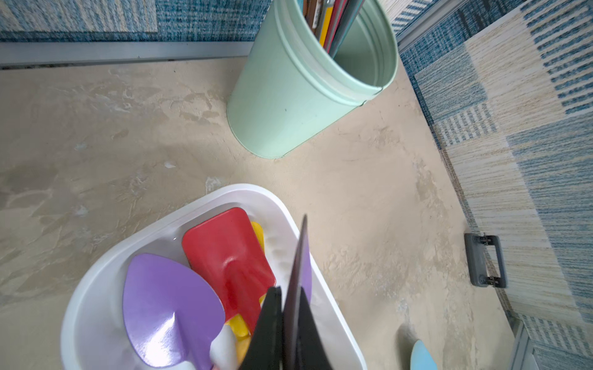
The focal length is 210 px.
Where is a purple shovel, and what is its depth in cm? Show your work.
Location: (174, 311)
Endpoints: (123, 303), (222, 327)
Size in the image = sqrt((222 - 123)**2 + (327 - 303)**2) = 102 px
Real size ~ 8.2 cm
Depth = focal length * real size / size in the image = 210 * 8.2 / 102 = 16.9 cm
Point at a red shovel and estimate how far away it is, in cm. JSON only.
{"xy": [221, 244], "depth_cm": 20.0}
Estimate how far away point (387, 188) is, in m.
0.385
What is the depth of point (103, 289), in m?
0.151
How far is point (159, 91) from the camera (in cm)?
22.6
